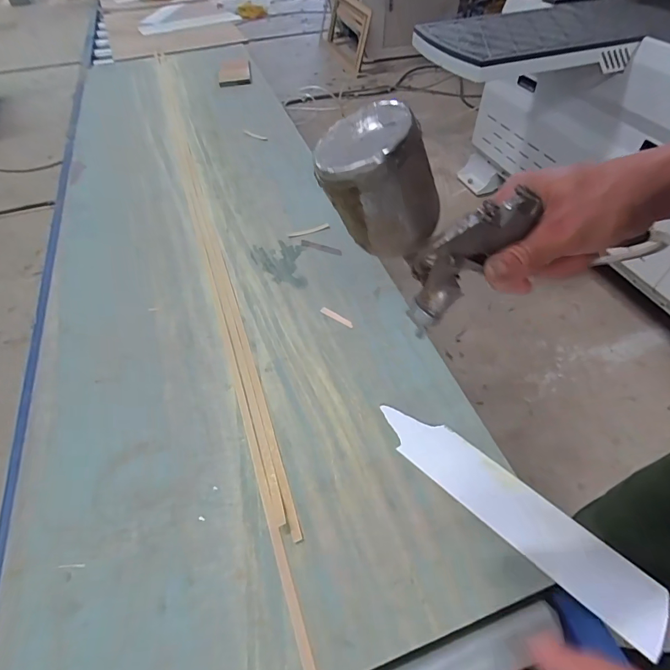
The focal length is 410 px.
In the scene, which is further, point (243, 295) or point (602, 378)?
point (602, 378)

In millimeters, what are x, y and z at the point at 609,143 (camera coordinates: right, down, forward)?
(940, -660, 1364)

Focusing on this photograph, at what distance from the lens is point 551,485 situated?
114.8cm

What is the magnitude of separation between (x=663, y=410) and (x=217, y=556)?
4.582ft

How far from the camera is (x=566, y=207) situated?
272 mm

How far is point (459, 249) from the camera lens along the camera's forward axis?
29.5 centimetres

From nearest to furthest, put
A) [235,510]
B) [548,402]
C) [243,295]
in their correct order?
[235,510] < [243,295] < [548,402]

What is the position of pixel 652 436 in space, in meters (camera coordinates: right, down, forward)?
(0.951, 0.300, 1.232)

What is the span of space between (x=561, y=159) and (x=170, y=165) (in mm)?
1343

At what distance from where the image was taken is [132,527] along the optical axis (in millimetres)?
550

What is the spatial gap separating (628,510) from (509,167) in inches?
60.00

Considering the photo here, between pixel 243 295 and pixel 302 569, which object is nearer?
pixel 302 569

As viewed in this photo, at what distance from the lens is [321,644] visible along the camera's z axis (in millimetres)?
465

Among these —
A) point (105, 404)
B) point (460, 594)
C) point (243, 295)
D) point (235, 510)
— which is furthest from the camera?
point (243, 295)

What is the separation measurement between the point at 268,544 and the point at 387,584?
0.155 metres

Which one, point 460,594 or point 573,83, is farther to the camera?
point 573,83

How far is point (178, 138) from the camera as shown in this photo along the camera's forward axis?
47.25 inches

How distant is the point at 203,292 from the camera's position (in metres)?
0.792

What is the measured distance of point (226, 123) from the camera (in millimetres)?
1232

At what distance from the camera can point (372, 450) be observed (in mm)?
610

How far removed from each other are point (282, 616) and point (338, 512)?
0.131m

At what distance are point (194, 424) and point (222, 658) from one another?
296 mm

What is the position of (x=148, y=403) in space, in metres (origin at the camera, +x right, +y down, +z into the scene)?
(-0.305, 0.110, 0.676)
